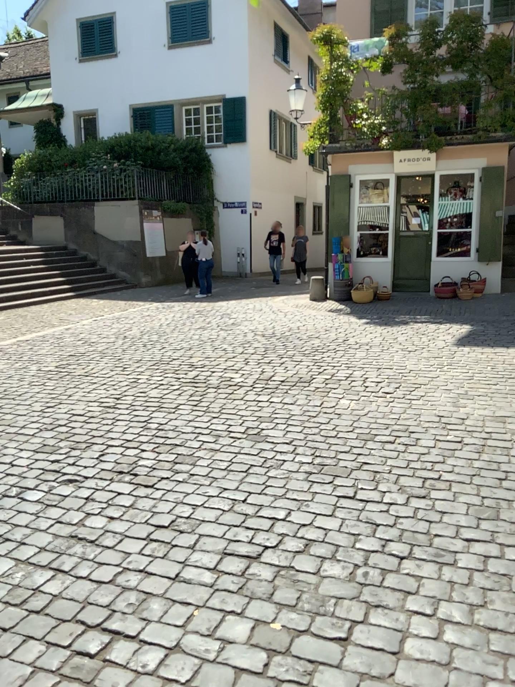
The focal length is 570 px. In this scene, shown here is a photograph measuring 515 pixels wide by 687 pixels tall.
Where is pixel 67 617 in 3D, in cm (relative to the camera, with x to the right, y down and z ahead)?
(-79, 114, 235)

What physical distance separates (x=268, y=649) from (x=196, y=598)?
0.43m

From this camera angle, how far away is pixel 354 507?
122 inches

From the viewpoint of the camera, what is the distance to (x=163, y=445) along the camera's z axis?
4207mm

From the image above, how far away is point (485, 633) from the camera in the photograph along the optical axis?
2.16m

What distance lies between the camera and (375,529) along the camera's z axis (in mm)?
2891

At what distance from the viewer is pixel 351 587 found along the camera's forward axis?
96.4 inches

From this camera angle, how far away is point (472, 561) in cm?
260

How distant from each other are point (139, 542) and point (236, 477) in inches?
33.9

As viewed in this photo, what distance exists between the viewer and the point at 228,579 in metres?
2.55

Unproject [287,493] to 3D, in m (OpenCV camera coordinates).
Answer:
(0.17, 0.88, 3.31)

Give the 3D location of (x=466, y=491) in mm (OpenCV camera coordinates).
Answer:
(1190, 855, 3256)

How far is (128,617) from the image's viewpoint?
7.64 feet

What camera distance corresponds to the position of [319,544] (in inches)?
109

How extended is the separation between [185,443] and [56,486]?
0.99 meters

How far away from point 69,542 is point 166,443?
1.40 metres
